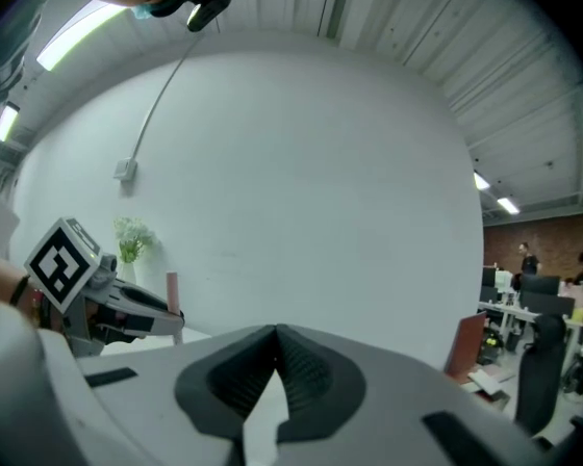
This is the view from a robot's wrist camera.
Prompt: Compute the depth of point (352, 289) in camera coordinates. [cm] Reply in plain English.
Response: The camera sees point (352, 289) at a depth of 51.4 cm.

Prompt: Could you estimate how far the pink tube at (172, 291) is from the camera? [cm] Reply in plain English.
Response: Along the camera's viewing axis, the pink tube at (172, 291) is 16.2 cm out.

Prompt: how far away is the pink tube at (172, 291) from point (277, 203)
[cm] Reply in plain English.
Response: As the crow flies, point (277, 203) to the pink tube at (172, 291) is 41.1 cm.

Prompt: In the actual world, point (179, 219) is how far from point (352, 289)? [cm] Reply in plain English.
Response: The distance separating point (179, 219) and point (352, 289) is roughly 65.3 cm.

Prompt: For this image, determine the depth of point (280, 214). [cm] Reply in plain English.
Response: The camera is separated from point (280, 214) by 51.5 cm.

